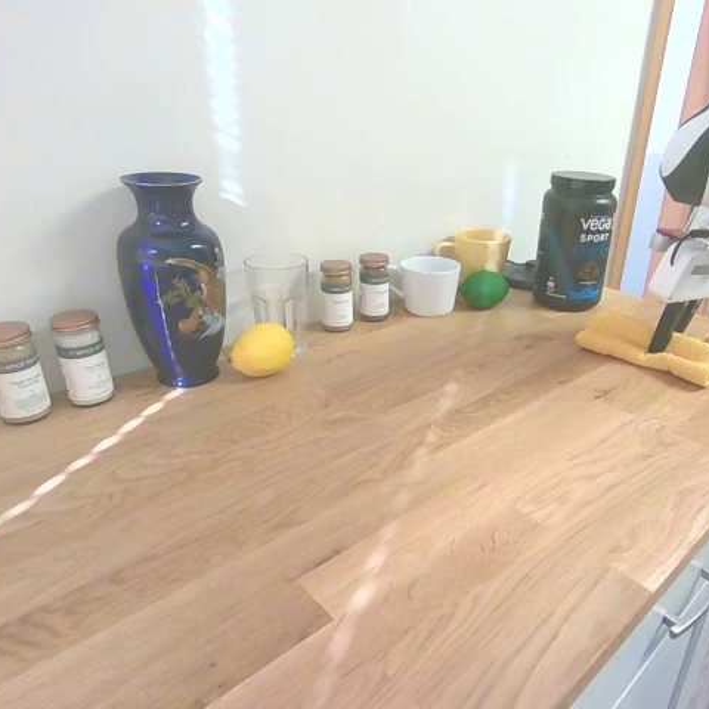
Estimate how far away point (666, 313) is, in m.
0.826
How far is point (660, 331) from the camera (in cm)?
84.2
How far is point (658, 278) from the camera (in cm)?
75.0
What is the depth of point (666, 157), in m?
0.662
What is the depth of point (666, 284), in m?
0.742
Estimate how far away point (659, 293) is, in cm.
75.2
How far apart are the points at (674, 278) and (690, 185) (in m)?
0.131
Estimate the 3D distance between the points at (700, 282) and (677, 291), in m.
0.058
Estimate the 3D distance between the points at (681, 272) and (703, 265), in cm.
5.7
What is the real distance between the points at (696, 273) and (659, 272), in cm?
5.2
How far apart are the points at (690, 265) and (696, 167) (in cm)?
14.3
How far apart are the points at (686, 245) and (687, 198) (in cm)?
8.0
